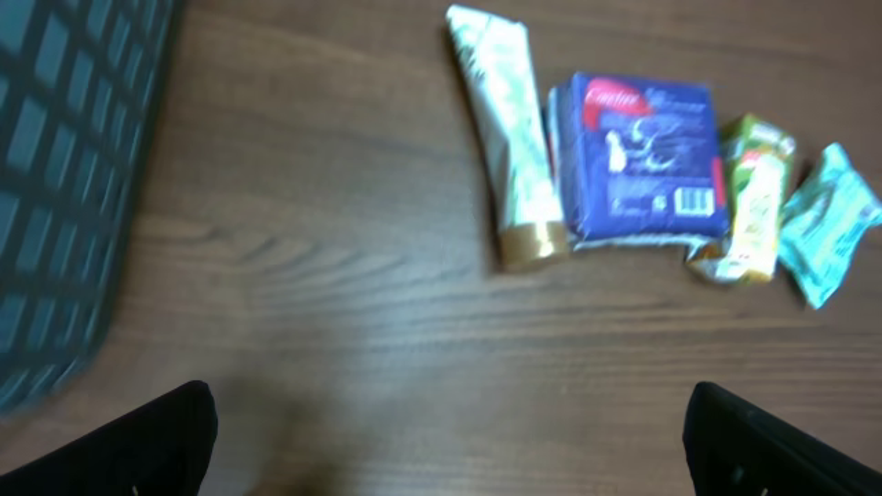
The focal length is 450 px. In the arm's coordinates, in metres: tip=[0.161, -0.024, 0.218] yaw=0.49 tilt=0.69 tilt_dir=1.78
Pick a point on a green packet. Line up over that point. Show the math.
Green packet: pixel (733, 261)
Where the gripper would land: (367, 359)
Offset right in the picture ≈ 0.279 m
Offset up in the picture ≈ 0.078 m
Picture right, in the arm's axes = (cos(yaw), sin(yaw)) = (cos(0.49), sin(0.49)) = (0.882, 0.471)
Picture up, in the arm's axes = (-sin(yaw), cos(yaw)) = (-0.471, 0.882)
Move = offset right × picture right + offset up × picture up = 0.279 × (0.882, 0.471) + 0.078 × (-0.471, 0.882) = (0.209, 0.200) m
Target = tip + move = (0.161, -0.024) + (0.209, 0.200) = (0.370, 0.176) m
Length of the move = √(0.209² + 0.200²) = 0.289 m
Lined up before moving (within 0.02 m)? 0.289 ≥ 0.02, so no
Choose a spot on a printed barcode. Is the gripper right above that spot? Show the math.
Printed barcode: pixel (693, 199)
Where the gripper would land: (367, 359)
Offset right in the picture ≈ 0.229 m
Offset up in the picture ≈ 0.119 m
Picture right, in the arm's axes = (cos(yaw), sin(yaw)) = (cos(0.49), sin(0.49)) = (0.882, 0.471)
Picture up, in the arm's axes = (-sin(yaw), cos(yaw)) = (-0.471, 0.882)
Move = offset right × picture right + offset up × picture up = 0.229 × (0.882, 0.471) + 0.119 × (-0.471, 0.882) = (0.146, 0.213) m
Target = tip + move = (0.161, -0.024) + (0.146, 0.213) = (0.307, 0.189) m
Length of the move = √(0.146² + 0.213²) = 0.258 m
Lined up (within 0.02 m)? 0.258 ≥ 0.02, so no
